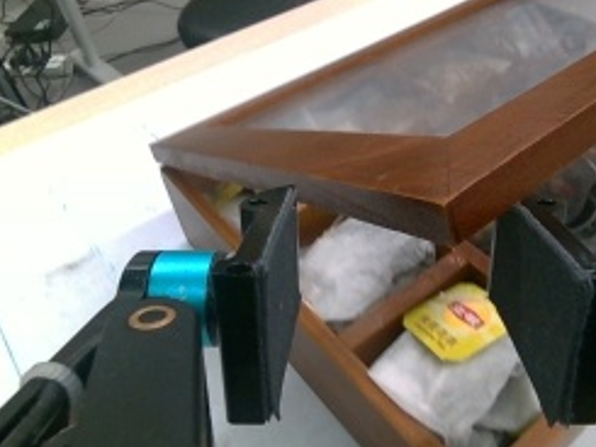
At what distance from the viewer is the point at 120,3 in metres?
2.274

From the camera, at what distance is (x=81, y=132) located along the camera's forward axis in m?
0.375

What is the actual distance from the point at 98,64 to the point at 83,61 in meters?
0.054

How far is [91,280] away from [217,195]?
0.291ft

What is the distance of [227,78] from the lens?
0.409 meters

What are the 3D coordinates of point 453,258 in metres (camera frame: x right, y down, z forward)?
(0.059, 0.013, 0.193)

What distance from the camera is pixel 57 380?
0.230 ft

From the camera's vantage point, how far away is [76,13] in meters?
1.637

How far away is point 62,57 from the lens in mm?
1876

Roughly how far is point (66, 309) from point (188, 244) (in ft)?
0.214

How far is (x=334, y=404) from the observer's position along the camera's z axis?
200 millimetres

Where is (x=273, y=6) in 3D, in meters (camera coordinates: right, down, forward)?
(-0.044, -0.421, 1.029)

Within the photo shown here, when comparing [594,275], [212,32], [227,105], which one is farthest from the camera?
[212,32]

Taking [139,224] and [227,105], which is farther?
[227,105]

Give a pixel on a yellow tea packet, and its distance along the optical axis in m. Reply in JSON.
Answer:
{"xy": [456, 324], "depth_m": 0.172}

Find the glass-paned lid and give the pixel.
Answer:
(514, 88)

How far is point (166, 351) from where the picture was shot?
0.066 m

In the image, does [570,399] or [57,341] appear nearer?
[570,399]

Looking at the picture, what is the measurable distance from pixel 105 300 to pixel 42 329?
3.0 centimetres
